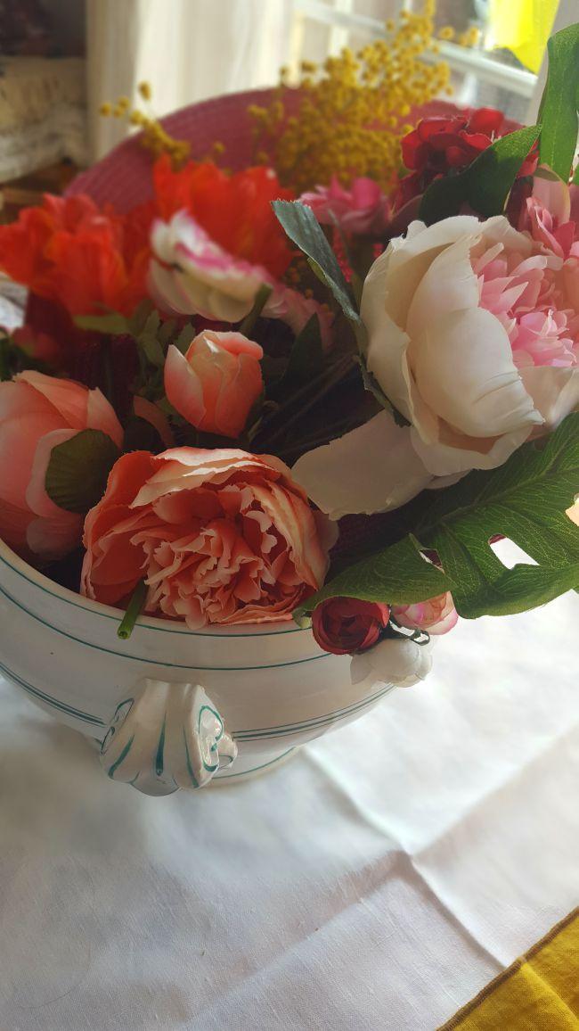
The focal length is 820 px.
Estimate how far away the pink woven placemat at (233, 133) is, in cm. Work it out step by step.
Edges: (95, 201), (441, 101)
True size ≈ 30.8 cm
Apparent size = √((441 − 95)² + (201 − 101)²) = 360 px
Depth = focal length × true size ÷ apparent size = 820 × 30.8 ÷ 360 = 70.2 cm
